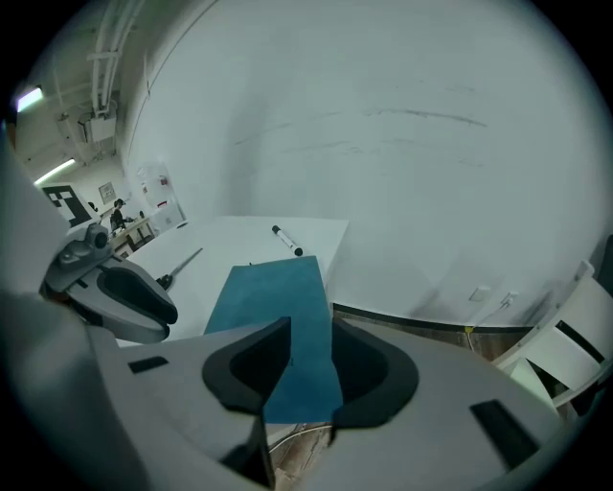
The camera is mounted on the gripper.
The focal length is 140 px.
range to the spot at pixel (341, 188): 0.52 m
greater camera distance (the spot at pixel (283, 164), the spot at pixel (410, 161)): the spot at pixel (283, 164)
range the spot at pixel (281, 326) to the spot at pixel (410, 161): 0.55 m
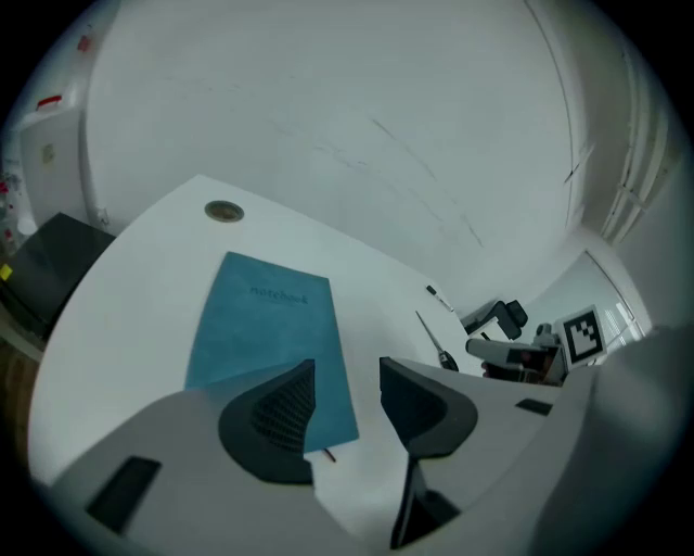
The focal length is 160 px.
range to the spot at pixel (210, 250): 0.18 m
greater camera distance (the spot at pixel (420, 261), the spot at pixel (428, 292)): the spot at pixel (420, 261)
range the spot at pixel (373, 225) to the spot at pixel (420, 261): 0.39 m
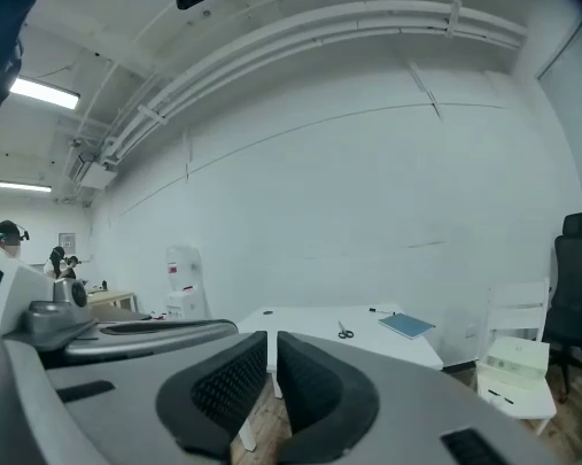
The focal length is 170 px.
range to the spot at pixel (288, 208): 1.36 m
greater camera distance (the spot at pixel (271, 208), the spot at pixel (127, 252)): the spot at pixel (127, 252)
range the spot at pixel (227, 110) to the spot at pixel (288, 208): 1.33 m
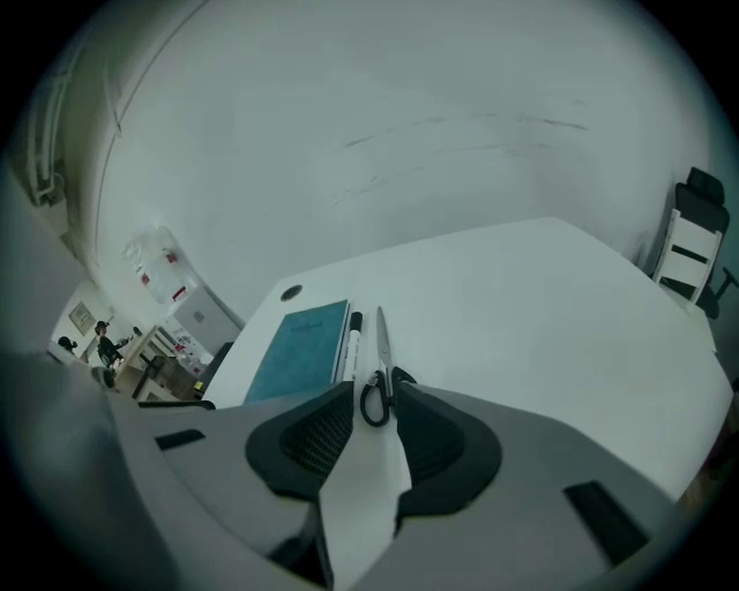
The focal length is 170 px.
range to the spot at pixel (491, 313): 0.21 m
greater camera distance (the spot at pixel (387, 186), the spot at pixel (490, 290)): the spot at pixel (387, 186)
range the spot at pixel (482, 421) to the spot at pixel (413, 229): 0.64 m
